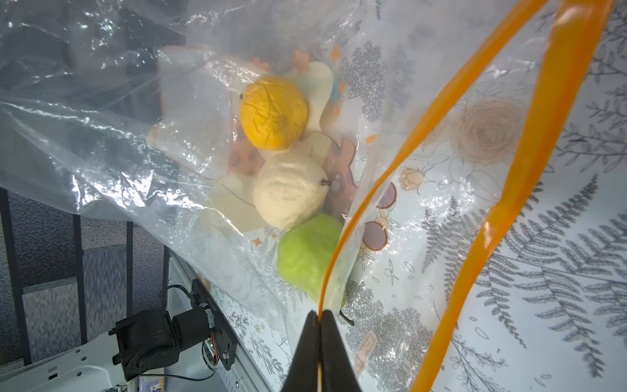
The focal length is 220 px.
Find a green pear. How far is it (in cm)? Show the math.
Location: (308, 244)
Edges: (279, 244), (329, 261)
Size in pixels = sqrt((329 - 279)**2 + (261 - 244)**2) = 53 px
Real size ~ 4.7 cm
Distance from the camera = focal length * real size / size in pixels = 220 * 4.7 / 53 = 19.5 cm
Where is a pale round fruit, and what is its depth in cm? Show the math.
Location: (290, 189)
Edges: (275, 226), (303, 155)
Size in pixels = sqrt((303 - 275)**2 + (226 - 155)**2) = 76 px
Real size ~ 6.7 cm
Distance from the camera = focal length * real size / size in pixels = 220 * 6.7 / 76 = 19.4 cm
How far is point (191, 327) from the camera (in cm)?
41.7
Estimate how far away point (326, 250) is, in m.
0.195
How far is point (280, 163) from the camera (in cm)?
19.6
